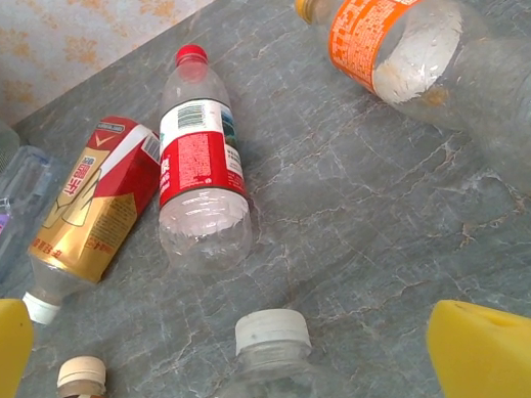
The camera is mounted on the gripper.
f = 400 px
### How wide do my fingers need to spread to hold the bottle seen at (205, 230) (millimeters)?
roughly 58 mm

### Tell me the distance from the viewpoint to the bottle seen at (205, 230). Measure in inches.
roughly 10.0 in

